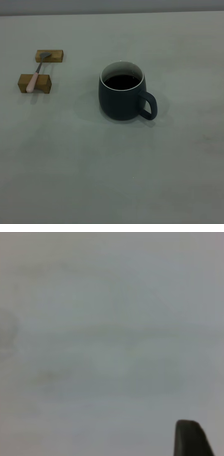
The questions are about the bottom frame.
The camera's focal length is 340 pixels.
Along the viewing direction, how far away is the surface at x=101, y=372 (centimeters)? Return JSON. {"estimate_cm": 51.8}
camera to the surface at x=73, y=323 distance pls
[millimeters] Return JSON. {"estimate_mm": 562}
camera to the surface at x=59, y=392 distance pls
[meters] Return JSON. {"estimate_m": 0.501}
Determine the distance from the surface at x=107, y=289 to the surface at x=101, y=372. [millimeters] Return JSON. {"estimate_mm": 162}
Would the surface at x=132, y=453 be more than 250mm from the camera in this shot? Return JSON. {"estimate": true}
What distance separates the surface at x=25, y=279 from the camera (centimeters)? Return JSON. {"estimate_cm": 60.8}
